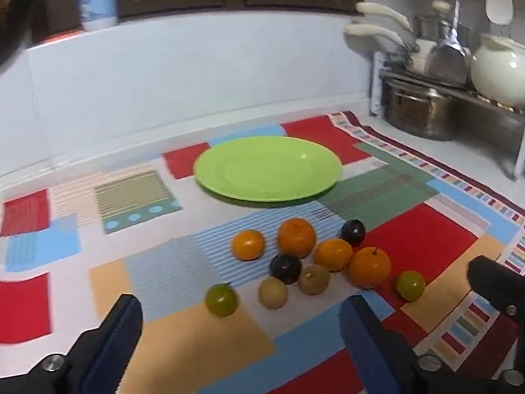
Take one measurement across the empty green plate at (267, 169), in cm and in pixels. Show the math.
True size ≈ 22.2 cm
Edges: (193, 169), (342, 169)
Size in pixels = 342 - 193 = 149 px
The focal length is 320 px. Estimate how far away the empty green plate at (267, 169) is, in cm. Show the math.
Distance from the camera = focal length * true size / size in pixels = 320 * 22.2 / 149 = 47.7 cm
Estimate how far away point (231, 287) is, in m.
0.276
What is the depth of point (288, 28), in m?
0.548
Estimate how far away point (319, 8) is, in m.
0.623
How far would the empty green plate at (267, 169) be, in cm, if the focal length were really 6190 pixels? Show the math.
Distance from the camera = focal length * true size / size in pixels = 6190 * 22.2 / 149 = 922.3 cm
